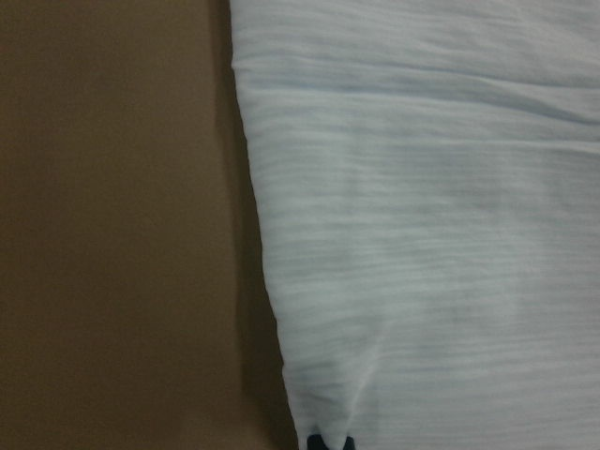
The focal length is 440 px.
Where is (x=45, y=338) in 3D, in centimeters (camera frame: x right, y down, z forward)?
(-8.1, 3.5, 13.8)

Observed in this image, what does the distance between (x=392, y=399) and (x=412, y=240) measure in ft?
0.193

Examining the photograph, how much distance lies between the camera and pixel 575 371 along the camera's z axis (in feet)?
0.580

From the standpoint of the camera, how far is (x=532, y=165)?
0.597ft

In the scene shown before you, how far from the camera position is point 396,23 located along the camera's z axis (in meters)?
0.170

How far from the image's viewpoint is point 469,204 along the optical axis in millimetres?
173

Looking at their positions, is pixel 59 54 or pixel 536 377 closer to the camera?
pixel 59 54

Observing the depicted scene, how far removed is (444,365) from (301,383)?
55mm

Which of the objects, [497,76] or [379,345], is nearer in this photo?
[379,345]

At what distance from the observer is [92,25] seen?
0.490ft

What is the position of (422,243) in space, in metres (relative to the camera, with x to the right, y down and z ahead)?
(0.047, 0.006, 0.167)

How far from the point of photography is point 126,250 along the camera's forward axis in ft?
0.479

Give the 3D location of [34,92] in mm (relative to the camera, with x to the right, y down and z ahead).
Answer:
(-88, -45, 143)

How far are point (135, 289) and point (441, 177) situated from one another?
0.120 m

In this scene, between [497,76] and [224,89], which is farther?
[497,76]

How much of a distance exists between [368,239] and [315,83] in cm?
6.0

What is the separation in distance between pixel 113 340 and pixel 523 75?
0.625ft

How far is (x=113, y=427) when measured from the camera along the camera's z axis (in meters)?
0.140

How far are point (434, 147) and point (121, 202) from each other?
0.387ft

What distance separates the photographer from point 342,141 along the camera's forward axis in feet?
0.526

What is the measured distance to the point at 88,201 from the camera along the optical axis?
145 mm
